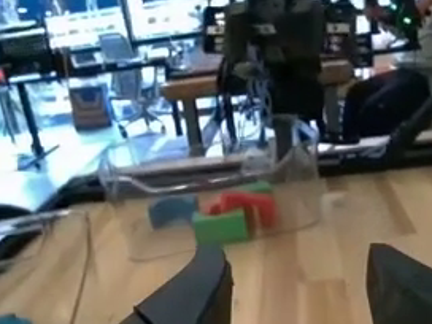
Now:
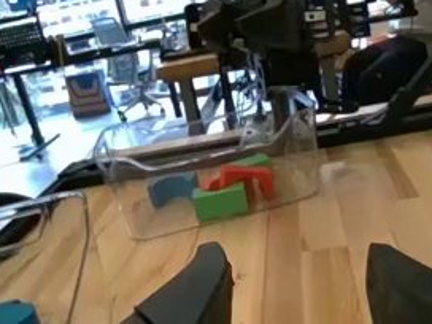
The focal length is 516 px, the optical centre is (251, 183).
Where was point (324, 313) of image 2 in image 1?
out of view
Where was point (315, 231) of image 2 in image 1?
[312, 261]
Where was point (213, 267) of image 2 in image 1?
on the gripper
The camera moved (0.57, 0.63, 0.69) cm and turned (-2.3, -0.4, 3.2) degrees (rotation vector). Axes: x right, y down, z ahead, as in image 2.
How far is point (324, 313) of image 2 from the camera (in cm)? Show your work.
Match in image 1: out of view, so can't triangulate
Estimated depth ~ 35.4 cm
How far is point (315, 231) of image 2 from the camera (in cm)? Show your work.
Match in image 1: (312, 261)
Lens distortion: small
Without the rotation = (312, 261) rotated by (2.3, 0.4, -3.2) degrees = (319, 236)
Parallax in y = 236 - 231 = 5 px, too small to triangulate
Estimated depth ~ 45.5 cm
